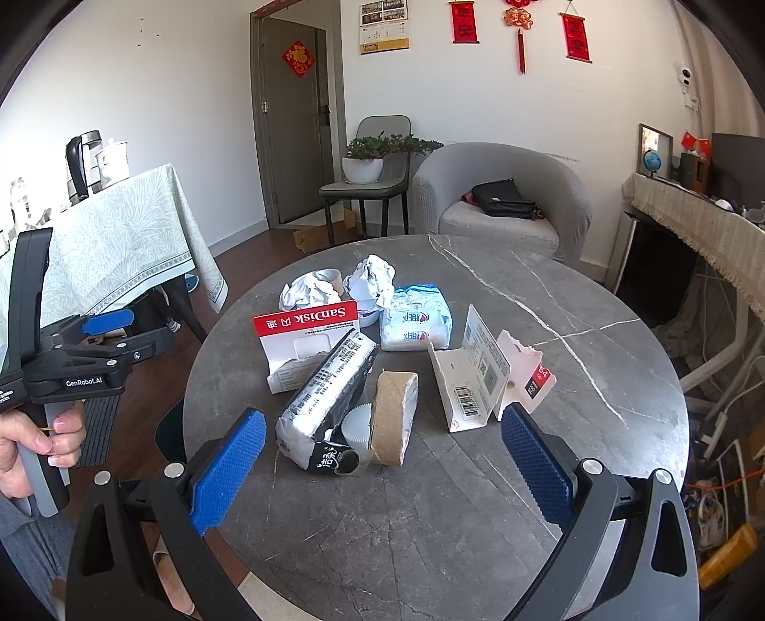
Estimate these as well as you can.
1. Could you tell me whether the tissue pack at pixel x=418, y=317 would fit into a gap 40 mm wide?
no
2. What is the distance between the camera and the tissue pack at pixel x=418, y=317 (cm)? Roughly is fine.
24 cm
